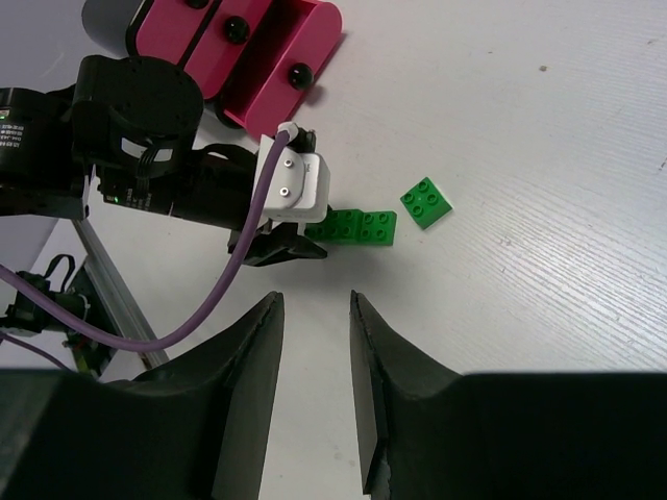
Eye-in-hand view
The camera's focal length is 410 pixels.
Question: Determine the distance from the surface at column 183, row 347 to the surface at column 398, row 251. I need it in inches.
Answer: 12 inches

Question: Distance between the surface at column 564, row 224 and the surface at column 304, row 242 please
I need it in inches.
Answer: 8 inches

Question: Ranking the surface at column 564, row 224 and the surface at column 306, row 185 by distance from the camera, which comes out farther?
Answer: the surface at column 564, row 224

Question: distance the surface at column 298, row 171 and the surface at column 214, row 414
I need it in inches.
Answer: 8 inches

Question: Which is closer to where the photo was taken from, the surface at column 214, row 414 or the surface at column 398, row 251?
Answer: the surface at column 214, row 414

